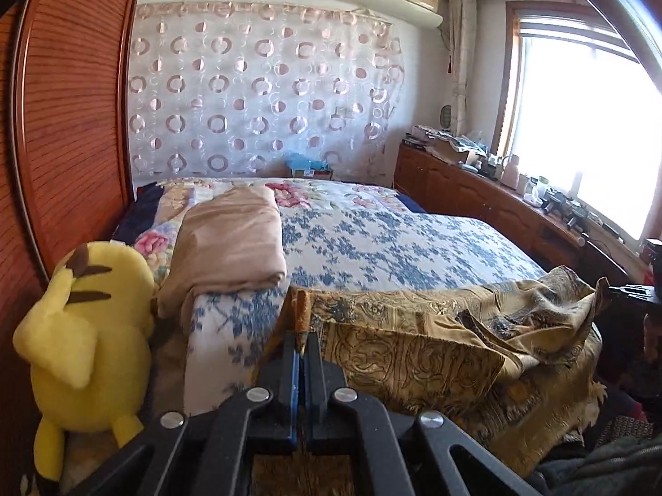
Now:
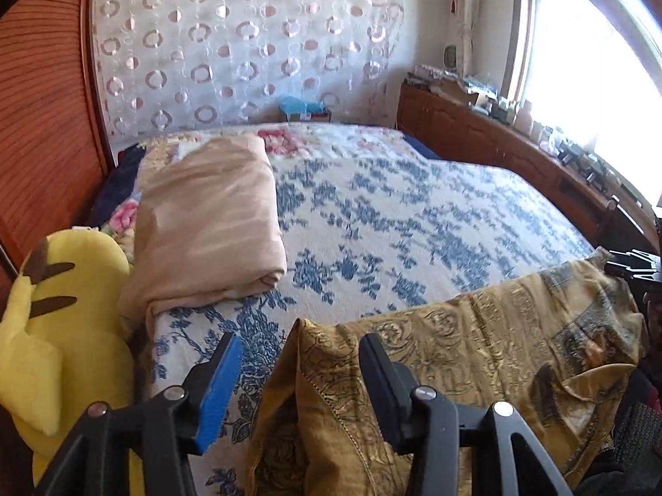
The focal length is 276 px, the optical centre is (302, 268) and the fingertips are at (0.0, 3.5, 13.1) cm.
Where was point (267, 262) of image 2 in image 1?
[274, 267]
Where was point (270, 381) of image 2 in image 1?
[271, 334]
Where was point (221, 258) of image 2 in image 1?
[244, 263]
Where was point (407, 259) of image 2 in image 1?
[370, 277]
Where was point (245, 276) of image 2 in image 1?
[259, 274]
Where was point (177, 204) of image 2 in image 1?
[210, 230]
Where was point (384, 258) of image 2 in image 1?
[354, 275]
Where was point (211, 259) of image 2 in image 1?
[237, 263]
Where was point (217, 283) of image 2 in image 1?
[240, 277]
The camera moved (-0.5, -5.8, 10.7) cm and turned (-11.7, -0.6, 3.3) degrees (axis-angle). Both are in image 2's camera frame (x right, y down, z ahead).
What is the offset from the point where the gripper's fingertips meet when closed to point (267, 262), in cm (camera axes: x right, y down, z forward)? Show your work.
In image 1: (274, 267)
Lens distortion: small
Without the rotation = (274, 267) rotated by (11.7, 0.6, -3.3) degrees = (275, 211)
Disparity in y = 211 - 262 = -51 px
Pixels from centre = 211 - 268 = -57 px
Depth = (focal length * move down - pixels from centre * move ahead) / disparity = (276 * (-5.8) - (-57) * 10.7) / (-51) = (-1600.8 - (-609.9)) / (-51) = -990.9 / (-51) = 19.4 cm
Right of the camera = (x - centre x) * depth / focal length = (267 - 302) * 19.4 / 276 = -2.5 cm
Down from the camera = (y - centre y) * depth / focal length = (262 - 268) * 19.4 / 276 = -0.4 cm
From the fingertips = (right, down, depth) - fingertips = (-2.5, -0.4, 19.4) - (0.0, 3.5, 13.1) = (-2.5, -3.9, 6.3) cm
If I closed now, would that point be between the fingertips? no
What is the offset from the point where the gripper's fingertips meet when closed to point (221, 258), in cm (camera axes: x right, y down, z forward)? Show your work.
In image 1: (244, 263)
Lens distortion: small
Without the rotation = (244, 263) rotated by (11.7, 0.6, -3.3) degrees = (244, 209)
Disparity in y = 209 - 258 = -49 px
Pixels from centre = 209 - 268 = -59 px
Depth = (focal length * move down - pixels from centre * move ahead) / disparity = (276 * (-5.8) - (-59) * 10.7) / (-49) = (-1600.8 - (-631.3)) / (-49) = -969.5 / (-49) = 19.8 cm
Right of the camera = (x - centre x) * depth / focal length = (221 - 302) * 19.8 / 276 = -5.8 cm
Down from the camera = (y - centre y) * depth / focal length = (258 - 268) * 19.8 / 276 = -0.7 cm
From the fingertips = (right, down, depth) - fingertips = (-5.8, -0.7, 19.8) - (0.0, 3.5, 13.1) = (-5.8, -4.2, 6.7) cm
If I closed now, would that point be between the fingertips? no
